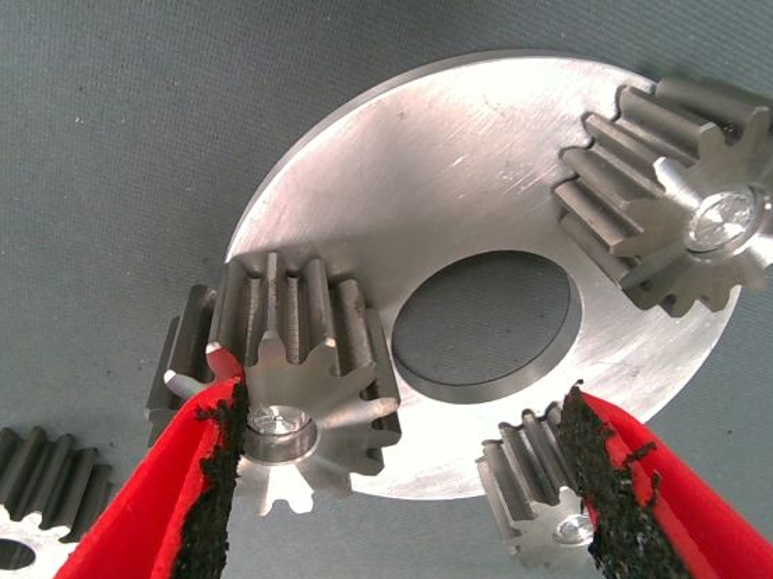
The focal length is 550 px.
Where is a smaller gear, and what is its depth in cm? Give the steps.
Pixel: (528, 480)
Endpoints: (515, 428), (553, 566)
Span in pixels = √((553 - 515)² + (566 - 428)²) = 143 px
Physical span ≈ 4.1 cm
Depth = focal length × physical span / span in pixels = 550 × 4.1 / 143 = 15.8 cm
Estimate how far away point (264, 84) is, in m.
0.112
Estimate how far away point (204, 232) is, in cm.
12.8
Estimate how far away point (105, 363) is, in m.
0.147
